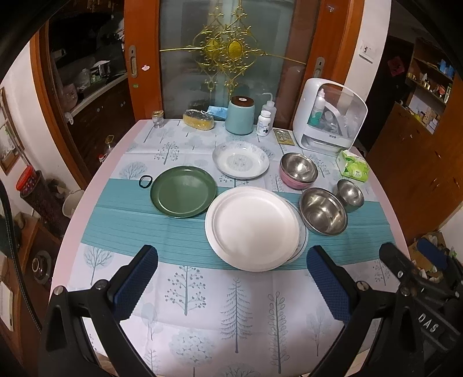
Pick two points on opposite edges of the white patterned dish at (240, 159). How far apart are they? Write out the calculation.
Real size ≈ 17.6 cm
Opposite edges: (213, 160), (268, 160)
Apparent size = 268 - 213 = 55 px
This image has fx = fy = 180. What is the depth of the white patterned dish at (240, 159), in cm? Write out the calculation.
Distance from the camera = focal length × real size / apparent size = 180 × 17.6 / 55 = 57.6 cm
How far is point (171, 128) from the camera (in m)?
0.67
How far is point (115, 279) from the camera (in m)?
0.07
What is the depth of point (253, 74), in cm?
59.8
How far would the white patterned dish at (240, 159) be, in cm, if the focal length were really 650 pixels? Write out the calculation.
Distance from the camera = focal length × real size / apparent size = 650 × 17.6 / 55 = 208.0 cm
